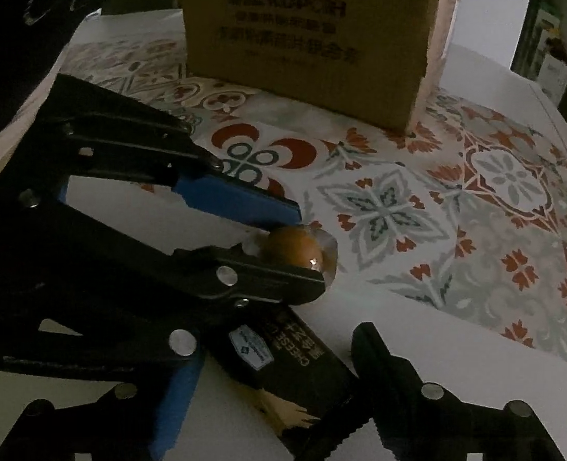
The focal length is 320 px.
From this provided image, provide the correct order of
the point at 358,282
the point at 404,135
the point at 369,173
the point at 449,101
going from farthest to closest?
1. the point at 449,101
2. the point at 404,135
3. the point at 369,173
4. the point at 358,282

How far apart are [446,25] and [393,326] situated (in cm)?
22.2

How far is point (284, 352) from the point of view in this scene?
108 mm

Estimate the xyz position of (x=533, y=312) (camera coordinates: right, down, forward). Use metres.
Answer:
(0.136, 0.042, 0.131)

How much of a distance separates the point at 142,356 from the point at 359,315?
0.314 feet

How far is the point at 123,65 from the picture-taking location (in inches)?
13.85

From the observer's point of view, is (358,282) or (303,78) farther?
(303,78)

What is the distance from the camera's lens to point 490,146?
0.23 meters

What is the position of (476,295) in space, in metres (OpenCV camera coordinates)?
(0.098, 0.032, 0.138)

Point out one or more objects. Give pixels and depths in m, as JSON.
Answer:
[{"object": "white table", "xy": [455, 378], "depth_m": 0.112}, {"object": "box", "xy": [316, 30], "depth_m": 0.201}, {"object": "black snack packet", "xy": [285, 368], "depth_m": 0.104}]

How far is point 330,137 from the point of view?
0.22 m

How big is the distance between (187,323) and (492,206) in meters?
0.20

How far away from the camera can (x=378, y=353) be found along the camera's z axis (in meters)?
0.10

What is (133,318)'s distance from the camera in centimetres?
7.1

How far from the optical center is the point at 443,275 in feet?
0.48

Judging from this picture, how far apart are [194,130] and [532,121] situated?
15.16 inches

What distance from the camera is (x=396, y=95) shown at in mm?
204

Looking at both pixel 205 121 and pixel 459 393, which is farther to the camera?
pixel 205 121
